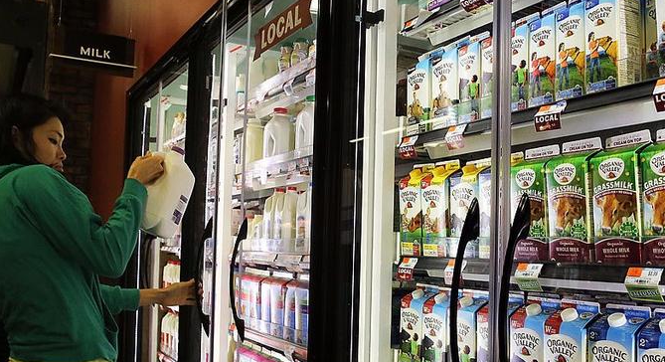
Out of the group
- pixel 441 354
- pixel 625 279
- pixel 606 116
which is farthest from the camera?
pixel 441 354

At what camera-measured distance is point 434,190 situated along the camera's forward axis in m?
2.07

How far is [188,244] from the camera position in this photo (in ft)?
11.8

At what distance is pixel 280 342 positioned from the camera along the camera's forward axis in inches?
107

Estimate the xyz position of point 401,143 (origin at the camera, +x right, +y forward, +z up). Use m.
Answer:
(0.22, 2.14, 0.12)

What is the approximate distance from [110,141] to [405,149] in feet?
15.1

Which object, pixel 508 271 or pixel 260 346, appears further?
pixel 260 346

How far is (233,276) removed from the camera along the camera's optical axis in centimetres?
263

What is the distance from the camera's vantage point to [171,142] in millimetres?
4400

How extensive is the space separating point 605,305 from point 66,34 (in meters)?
4.89

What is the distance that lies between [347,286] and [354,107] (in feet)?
1.96

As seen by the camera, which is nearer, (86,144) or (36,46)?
(36,46)

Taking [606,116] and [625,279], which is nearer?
[625,279]

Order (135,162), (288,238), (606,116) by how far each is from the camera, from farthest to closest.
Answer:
(288,238) > (135,162) > (606,116)

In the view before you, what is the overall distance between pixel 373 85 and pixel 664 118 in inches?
35.8

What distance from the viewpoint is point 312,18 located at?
247 centimetres

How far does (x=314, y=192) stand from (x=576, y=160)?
3.05 ft

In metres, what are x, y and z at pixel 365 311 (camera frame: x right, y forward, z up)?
(0.11, 2.16, -0.42)

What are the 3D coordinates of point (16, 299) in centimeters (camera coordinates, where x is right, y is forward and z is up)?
(-100, 213, -38)

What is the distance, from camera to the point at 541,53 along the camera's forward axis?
172cm

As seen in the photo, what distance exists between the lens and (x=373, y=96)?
2.20m

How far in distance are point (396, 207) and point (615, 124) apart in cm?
81

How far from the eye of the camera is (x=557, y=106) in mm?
1540
